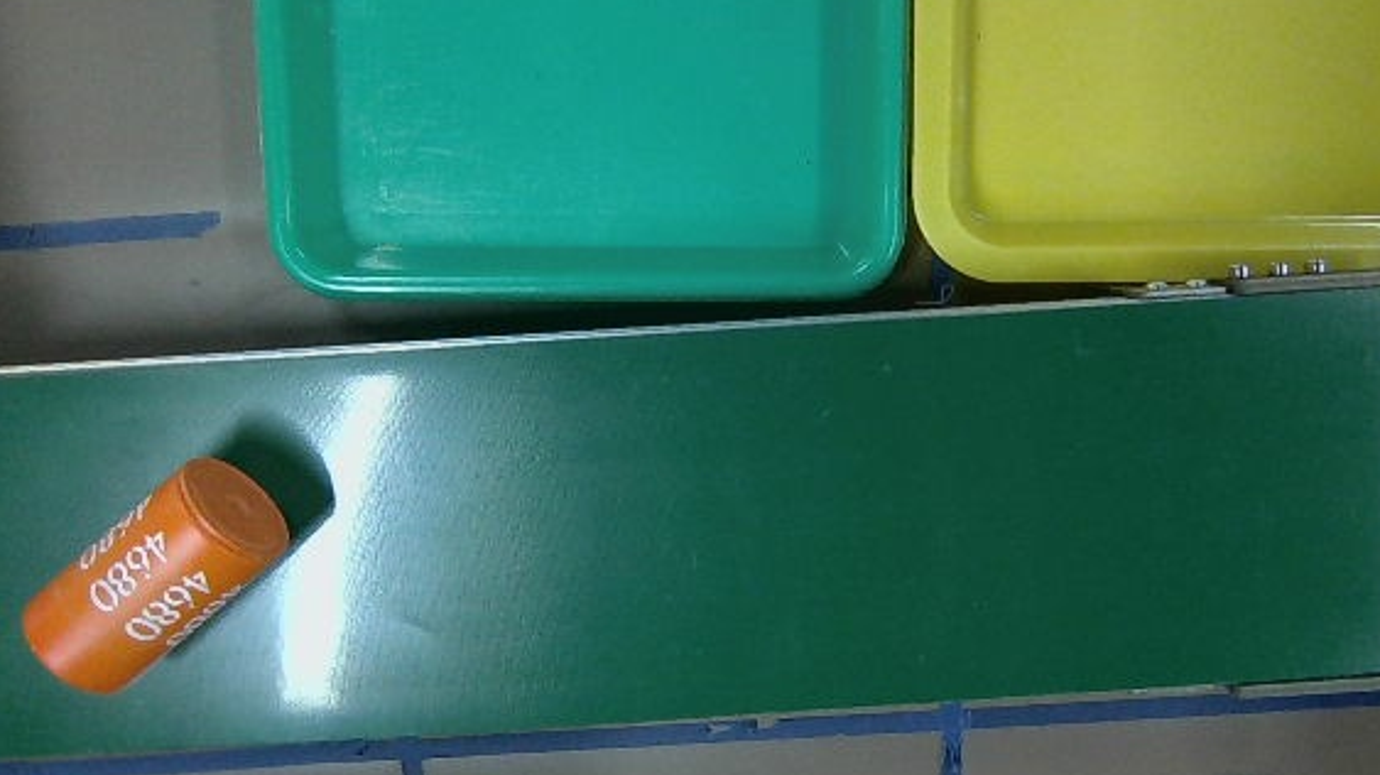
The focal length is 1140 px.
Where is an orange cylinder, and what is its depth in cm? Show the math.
Pixel: (204, 533)
Opposite edges: (51, 669), (259, 486)
Span in the image = √((259 − 51)² + (669 − 486)²) = 277 px
Actual span ≈ 10.0 cm
Distance from the camera = focal length × actual span ÷ span in the image = 1140 × 10.0 ÷ 277 = 41.2 cm
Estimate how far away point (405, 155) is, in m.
0.467
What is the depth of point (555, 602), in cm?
43.1
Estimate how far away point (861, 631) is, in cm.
43.2
